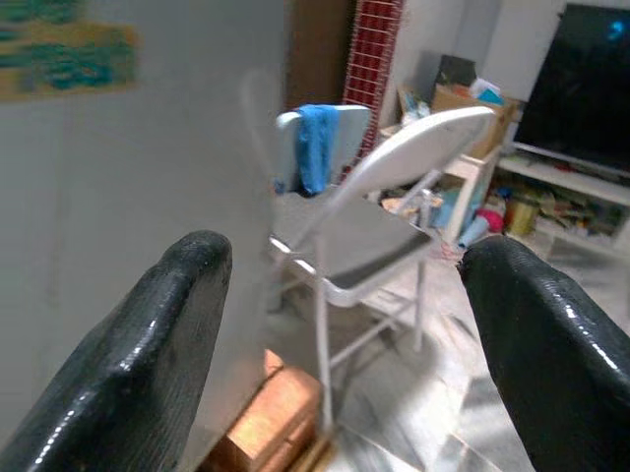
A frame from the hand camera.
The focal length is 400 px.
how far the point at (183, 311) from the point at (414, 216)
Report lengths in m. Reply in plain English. roughly 1.100 m
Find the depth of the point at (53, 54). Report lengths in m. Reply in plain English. Roughly 0.260 m.
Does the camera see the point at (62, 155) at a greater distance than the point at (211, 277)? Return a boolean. True
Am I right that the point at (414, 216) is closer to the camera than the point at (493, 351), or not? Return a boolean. False
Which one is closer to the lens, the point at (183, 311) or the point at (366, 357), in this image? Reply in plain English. The closer one is the point at (183, 311).
